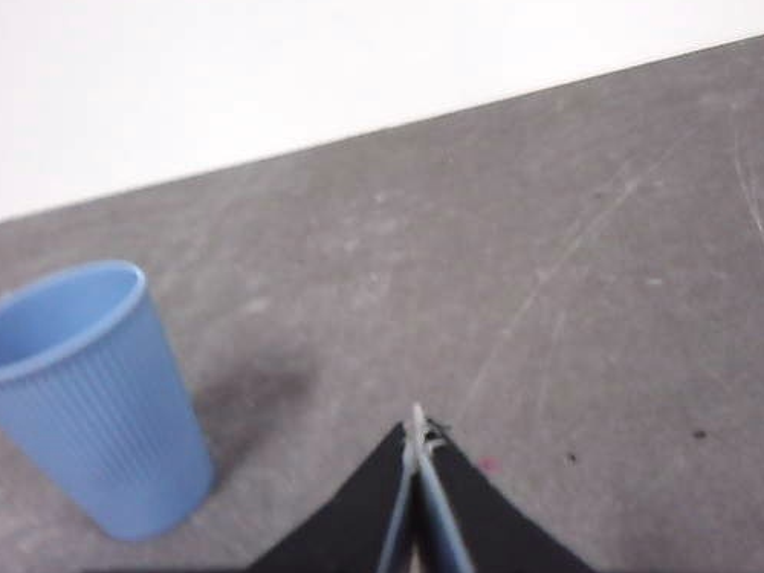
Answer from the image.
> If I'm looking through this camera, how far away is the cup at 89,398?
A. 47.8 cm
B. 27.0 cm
B
